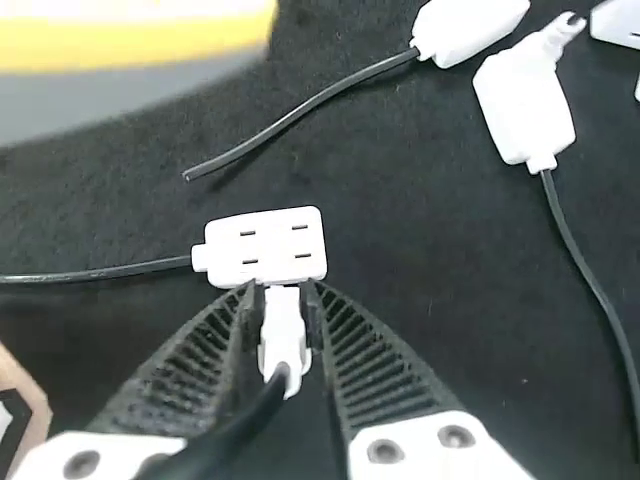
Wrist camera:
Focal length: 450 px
The white outlet block near (266, 245) appears at a camera distance of 18.2 centimetres.
From where the picture was taken, the white two-prong plug near (282, 340) is about 11.9 centimetres away.
Of the spot at pixel (42, 28) and the spot at pixel (371, 340), the shallower in depth is the spot at pixel (371, 340).
The spot at pixel (576, 314) appears at a camera distance of 19.8 centimetres.
